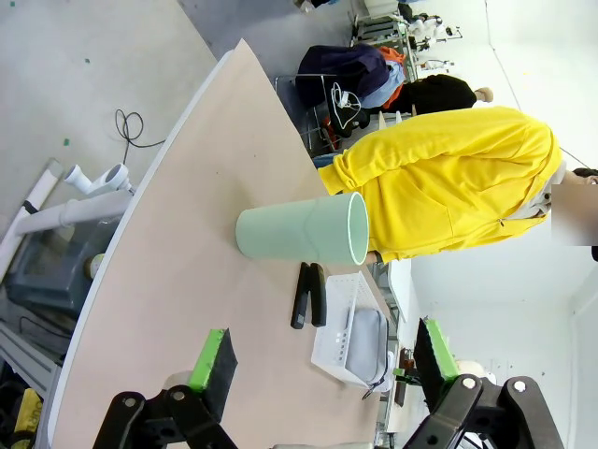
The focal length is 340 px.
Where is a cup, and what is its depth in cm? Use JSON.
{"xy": [299, 227], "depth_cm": 39.3}
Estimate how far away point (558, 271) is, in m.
2.646
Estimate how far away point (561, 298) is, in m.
2.962
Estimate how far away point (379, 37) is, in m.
4.022
